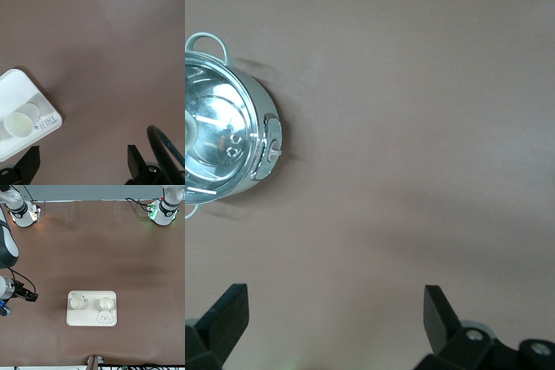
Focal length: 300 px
[request] At what distance from the camera does the point at <387, 103> appear? I need it in inches. No need to be exact.
[reply] I'd estimate 23 inches.
[request] Find the distance between the point at <199, 91> and the camera. I need it in inches. No need to be exact.
[reply] 20 inches or so.
[request] The point at <287, 256> closer than the point at <227, 72>? (yes/no)
[reply] No
[request] Checking: how far is the point at <333, 345> from my camera right now? I need it in inches. No need to be exact.
[reply] 26 inches from the camera.
[request] What depth does the camera see the point at <549, 209> at? I need it in inches. No need to be exact.
[reply] 25 inches, roughly.
[request] What is the distance between the camera and the point at <542, 214>? I need it in inches. No need to be exact.
[reply] 25 inches or so.
